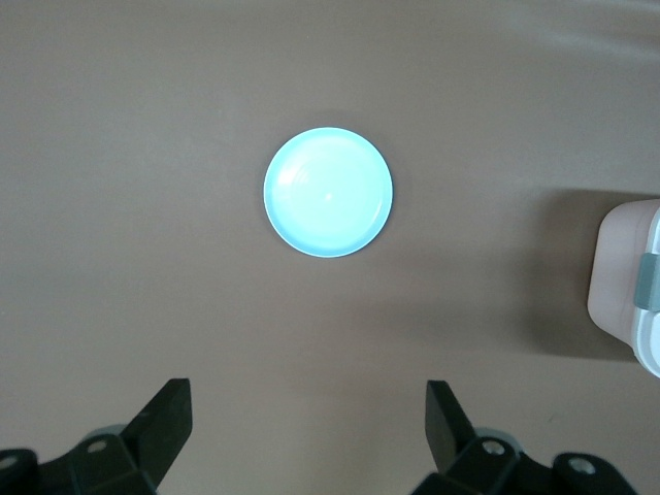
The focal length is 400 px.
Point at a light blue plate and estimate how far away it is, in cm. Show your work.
Pixel: (328, 180)
Opposite edges: (328, 128), (328, 257)
Size in pixels = 257 - 128 = 129 px
Physical size ~ 18.5 cm
Depth = focal length * physical size / size in pixels = 400 * 18.5 / 129 = 57.4 cm
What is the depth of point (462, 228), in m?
0.60
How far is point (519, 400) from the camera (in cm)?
62.8
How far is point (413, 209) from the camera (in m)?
0.59
